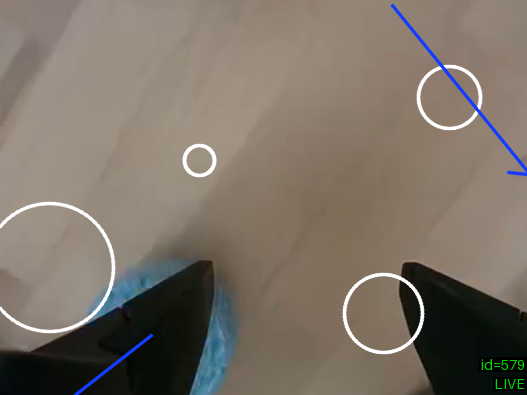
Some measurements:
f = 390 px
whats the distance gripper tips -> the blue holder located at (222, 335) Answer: 7.2 centimeters
